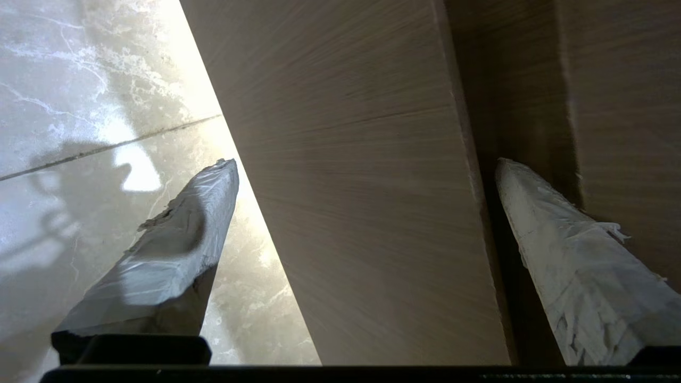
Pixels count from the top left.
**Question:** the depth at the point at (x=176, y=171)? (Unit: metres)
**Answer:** 0.505m

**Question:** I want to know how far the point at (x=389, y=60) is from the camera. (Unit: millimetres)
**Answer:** 122mm

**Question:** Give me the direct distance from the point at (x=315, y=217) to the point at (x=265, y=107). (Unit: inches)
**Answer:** 2.9in

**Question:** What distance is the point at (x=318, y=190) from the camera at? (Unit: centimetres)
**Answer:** 19.7cm

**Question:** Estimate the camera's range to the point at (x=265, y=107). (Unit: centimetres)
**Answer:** 21.1cm

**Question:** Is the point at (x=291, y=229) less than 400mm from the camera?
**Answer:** yes

